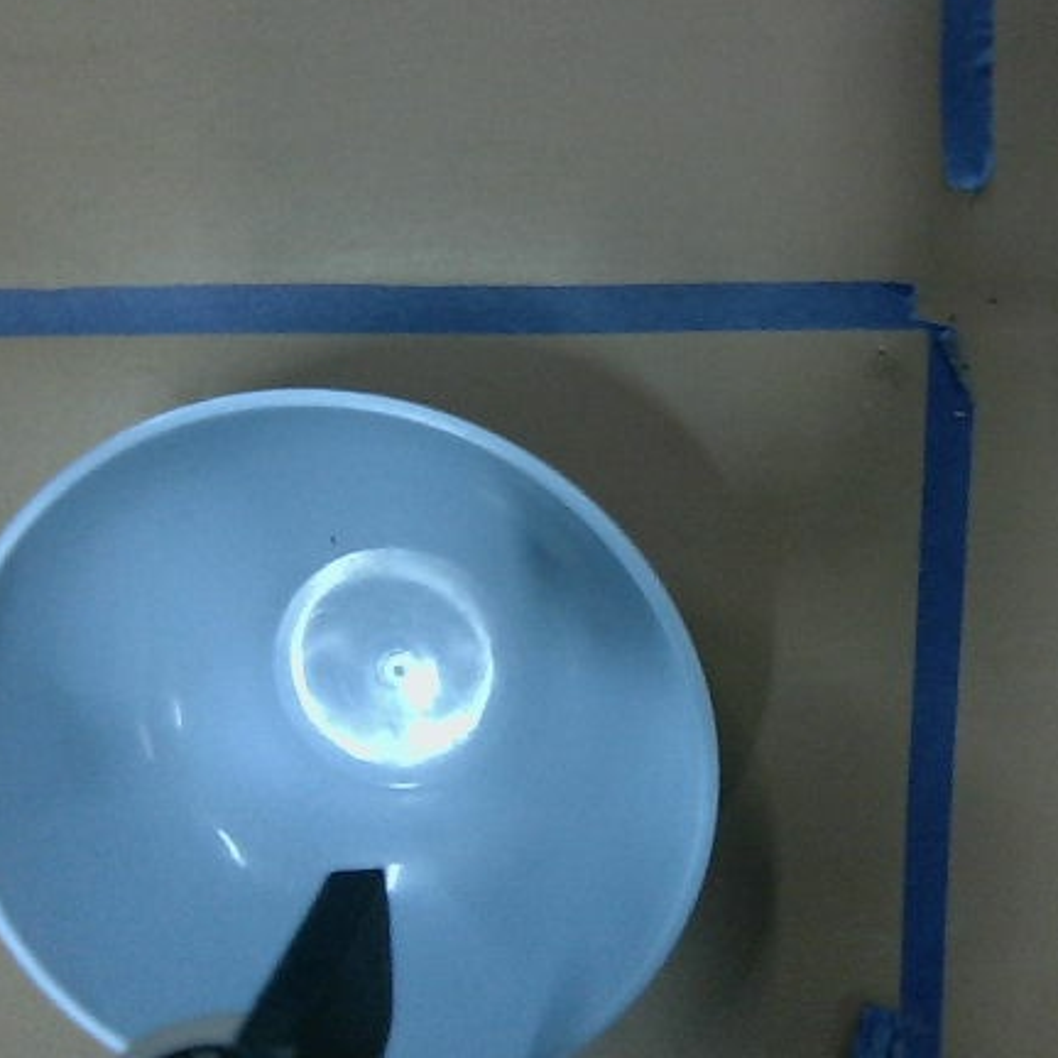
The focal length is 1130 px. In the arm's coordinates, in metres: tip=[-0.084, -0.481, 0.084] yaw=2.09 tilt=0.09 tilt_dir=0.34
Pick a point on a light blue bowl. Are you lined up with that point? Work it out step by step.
Light blue bowl: at (297, 635)
Going straight down, the gripper lands at: (714, 662)
Error right in the image ≈ -0.089 m
Error up in the image ≈ 0.007 m
Image right, in the arm's axes = (cos(yaw), sin(yaw)) = (cos(2.09), sin(2.09)) = (-0.496, 0.868)
Image up, in the arm's axes = (-sin(yaw), cos(yaw)) = (-0.868, -0.496)
Move = error right * image right + error up * image up = -0.089 * (-0.496, 0.868) + 0.007 * (-0.868, -0.496) = (0.038, -0.081) m
Goal = tip + move = (-0.084, -0.481) + (0.038, -0.081) = (-0.046, -0.562) m
Length of the move = sqrt(0.038^2 + (-0.081)^2) = 0.089 m
Lined up (within 0.02 m)? 0.089 >= 0.02, so no
